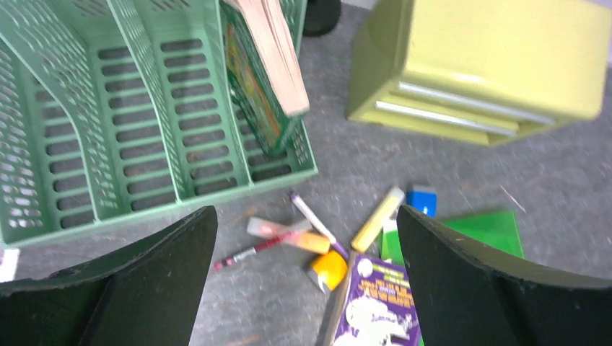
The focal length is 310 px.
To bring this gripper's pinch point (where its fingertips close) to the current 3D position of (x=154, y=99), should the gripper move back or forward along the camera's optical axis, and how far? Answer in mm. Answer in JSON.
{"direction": "forward", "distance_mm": 183}

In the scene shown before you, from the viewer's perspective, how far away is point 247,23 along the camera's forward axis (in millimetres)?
264

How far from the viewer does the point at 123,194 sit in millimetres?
398

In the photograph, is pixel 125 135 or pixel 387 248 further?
pixel 387 248

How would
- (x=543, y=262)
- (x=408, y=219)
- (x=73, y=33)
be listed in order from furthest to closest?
1. (x=543, y=262)
2. (x=73, y=33)
3. (x=408, y=219)

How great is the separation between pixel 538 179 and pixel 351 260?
0.41m

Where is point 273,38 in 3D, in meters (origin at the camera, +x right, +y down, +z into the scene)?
(-0.032, -0.117, 0.269)

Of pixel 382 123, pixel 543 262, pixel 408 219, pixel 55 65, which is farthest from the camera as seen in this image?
pixel 543 262

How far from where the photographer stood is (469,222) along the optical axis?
1.690 ft

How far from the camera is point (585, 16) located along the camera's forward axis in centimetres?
37.7

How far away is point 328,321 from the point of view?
44.4 cm

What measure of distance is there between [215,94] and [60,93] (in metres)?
0.18

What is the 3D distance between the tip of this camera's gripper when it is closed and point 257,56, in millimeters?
186

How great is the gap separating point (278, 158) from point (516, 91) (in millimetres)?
312

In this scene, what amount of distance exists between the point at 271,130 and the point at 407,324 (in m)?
0.33

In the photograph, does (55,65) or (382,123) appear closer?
(55,65)

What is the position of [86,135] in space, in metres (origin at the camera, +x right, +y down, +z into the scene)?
(-0.248, -0.042, 0.341)

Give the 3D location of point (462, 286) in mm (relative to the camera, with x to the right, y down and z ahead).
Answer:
(43, 32, 87)

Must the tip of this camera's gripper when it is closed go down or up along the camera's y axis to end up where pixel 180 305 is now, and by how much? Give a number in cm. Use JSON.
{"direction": "down", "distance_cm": 2.7}

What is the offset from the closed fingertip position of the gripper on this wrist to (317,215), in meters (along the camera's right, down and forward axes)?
(0.012, 0.043, 0.314)

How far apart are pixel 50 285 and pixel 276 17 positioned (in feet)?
0.87

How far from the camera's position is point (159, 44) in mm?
441

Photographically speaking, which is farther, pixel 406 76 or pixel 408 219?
pixel 406 76

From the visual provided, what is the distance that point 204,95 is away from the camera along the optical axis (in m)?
0.45

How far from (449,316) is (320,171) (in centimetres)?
38.4

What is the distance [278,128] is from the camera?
0.31 m

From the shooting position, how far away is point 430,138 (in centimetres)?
53.2
